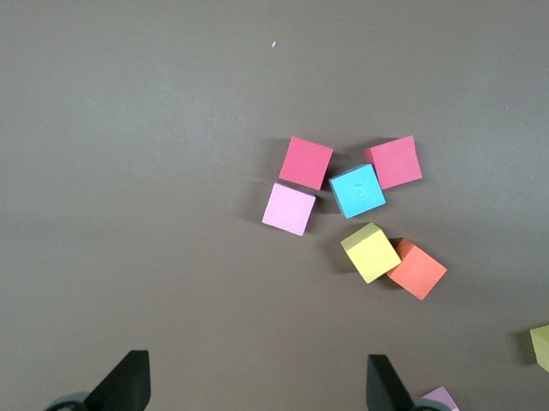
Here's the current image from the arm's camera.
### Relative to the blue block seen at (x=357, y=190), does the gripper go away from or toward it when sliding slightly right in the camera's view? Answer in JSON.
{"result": "toward"}

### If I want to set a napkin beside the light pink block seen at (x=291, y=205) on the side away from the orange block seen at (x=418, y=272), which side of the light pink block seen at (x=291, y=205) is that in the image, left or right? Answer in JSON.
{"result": "left"}

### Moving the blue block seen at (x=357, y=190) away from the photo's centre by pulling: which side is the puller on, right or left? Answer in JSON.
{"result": "right"}

